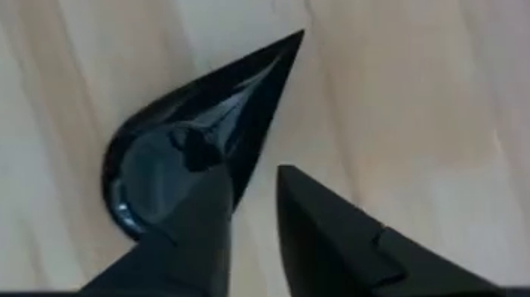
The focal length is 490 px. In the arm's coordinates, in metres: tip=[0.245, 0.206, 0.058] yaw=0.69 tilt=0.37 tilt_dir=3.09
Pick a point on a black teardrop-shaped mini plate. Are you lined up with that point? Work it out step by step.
Black teardrop-shaped mini plate: at (197, 129)
Going straight down, the gripper lands at: (297, 142)
Offset right in the picture ≈ -0.030 m
Offset up in the picture ≈ 0.006 m
Picture right, in the arm's axes = (cos(yaw), sin(yaw)) = (cos(0.69), sin(0.69)) = (0.771, 0.637)
Picture up, in the arm's axes = (-sin(yaw), cos(yaw)) = (-0.637, 0.771)
Move = offset right · picture right + offset up · picture up = -0.030 · (0.771, 0.637) + 0.006 · (-0.637, 0.771) = (-0.027, -0.014) m
New position = tip + move = (0.245, 0.206) + (-0.027, -0.014) = (0.218, 0.192) m
Length of the move = √((-0.027)² + (-0.014)²) = 0.030 m
Lined up (within 0.02 m)? 0.030 ≥ 0.02, so no
